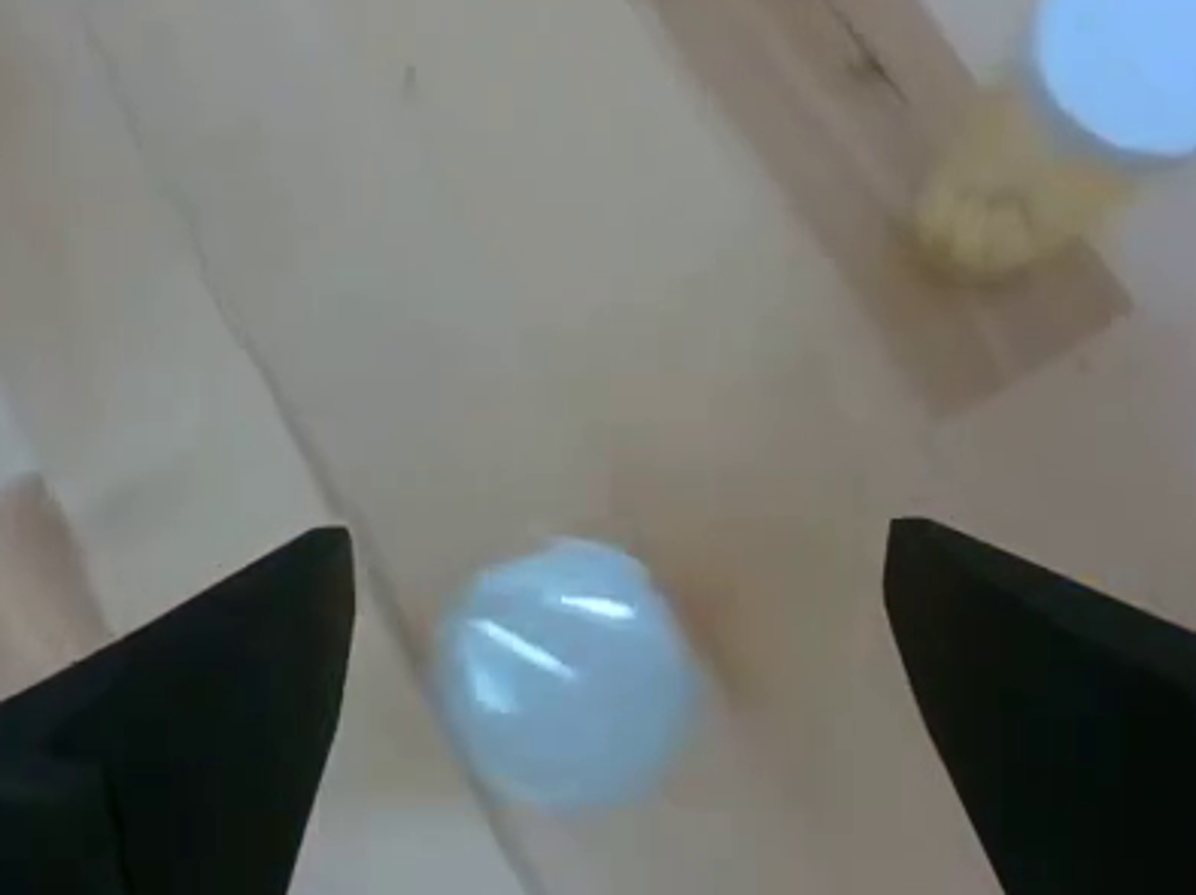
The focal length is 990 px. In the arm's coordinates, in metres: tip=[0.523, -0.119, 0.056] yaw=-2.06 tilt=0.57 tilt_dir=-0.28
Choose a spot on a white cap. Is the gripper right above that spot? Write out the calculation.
White cap: at (1164, 31)
Where the gripper would land: (627, 578)
Gap right in the picture: about 0.059 m
Gap up in the picture: about 0.054 m
Picture right, in the arm's axes = (cos(yaw), sin(yaw)) = (cos(-2.06), sin(-2.06)) = (-0.470, -0.883)
Picture up, in the arm's axes = (-sin(yaw), cos(yaw)) = (0.883, -0.470)
Move = gap right * picture right + gap up * picture up = 0.059 * (-0.470, -0.883) + 0.054 * (0.883, -0.470) = (0.020, -0.077) m
New position = tip + move = (0.523, -0.119) + (0.020, -0.077) = (0.543, -0.196) m
Length of the move = sqrt(0.020^2 + (-0.077)^2) = 0.080 m
Lined up (within 0.02 m)? 0.080 >= 0.02, so no
